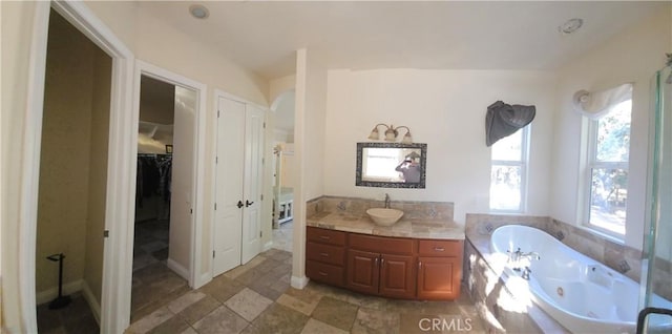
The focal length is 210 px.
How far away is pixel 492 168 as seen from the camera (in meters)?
2.63

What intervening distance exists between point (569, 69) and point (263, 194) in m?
4.02

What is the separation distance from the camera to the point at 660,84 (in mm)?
1113

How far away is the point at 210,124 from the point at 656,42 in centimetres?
388

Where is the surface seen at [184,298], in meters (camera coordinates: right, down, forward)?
(-1.50, 1.30, 2.04)

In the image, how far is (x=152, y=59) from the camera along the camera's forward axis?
1.78 metres

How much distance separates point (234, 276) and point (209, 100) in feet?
6.69

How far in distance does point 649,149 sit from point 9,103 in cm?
293

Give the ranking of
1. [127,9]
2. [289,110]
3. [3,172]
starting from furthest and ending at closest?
1. [289,110]
2. [127,9]
3. [3,172]

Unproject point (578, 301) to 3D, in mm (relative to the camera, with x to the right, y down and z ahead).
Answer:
(2083, 1161, 1776)

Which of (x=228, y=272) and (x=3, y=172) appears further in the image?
(x=228, y=272)

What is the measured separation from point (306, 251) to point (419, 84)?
2464mm

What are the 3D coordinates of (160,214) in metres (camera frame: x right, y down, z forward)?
(-3.78, 1.03, 4.43)

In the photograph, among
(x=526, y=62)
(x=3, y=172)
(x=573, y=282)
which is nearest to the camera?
(x=3, y=172)

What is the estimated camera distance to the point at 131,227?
1.67m

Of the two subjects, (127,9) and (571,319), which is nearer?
(571,319)

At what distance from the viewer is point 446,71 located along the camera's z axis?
2582 mm

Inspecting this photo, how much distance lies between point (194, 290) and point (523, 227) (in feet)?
12.2

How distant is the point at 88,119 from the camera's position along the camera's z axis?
6.86 ft

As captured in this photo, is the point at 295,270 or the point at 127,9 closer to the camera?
the point at 127,9

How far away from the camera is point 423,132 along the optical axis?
8.65 feet

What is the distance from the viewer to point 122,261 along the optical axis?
1580mm

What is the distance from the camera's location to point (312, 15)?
1699mm
